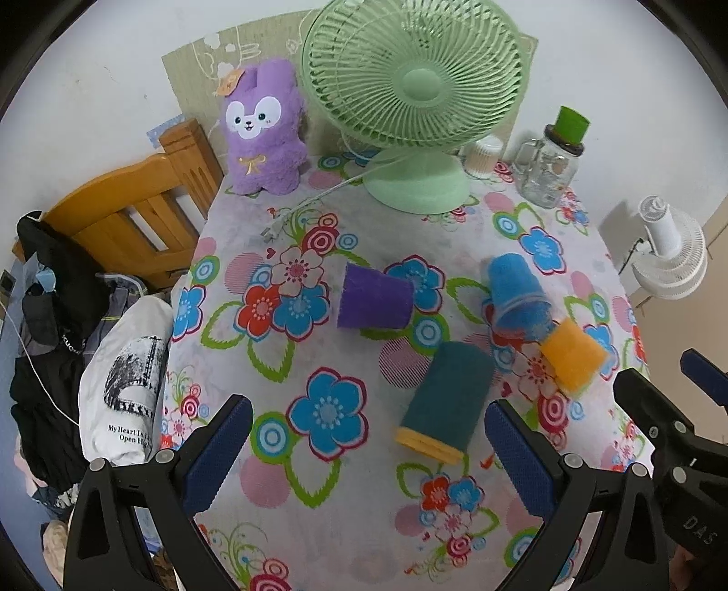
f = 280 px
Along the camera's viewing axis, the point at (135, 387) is 0.363 m out.
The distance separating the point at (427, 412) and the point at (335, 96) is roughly 0.307 m.
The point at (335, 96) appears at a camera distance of 0.207 m.
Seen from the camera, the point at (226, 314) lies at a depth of 0.323 m.
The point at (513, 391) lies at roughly 0.277 m from the camera.
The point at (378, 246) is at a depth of 0.360 m.
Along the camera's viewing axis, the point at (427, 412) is 0.224 m out.
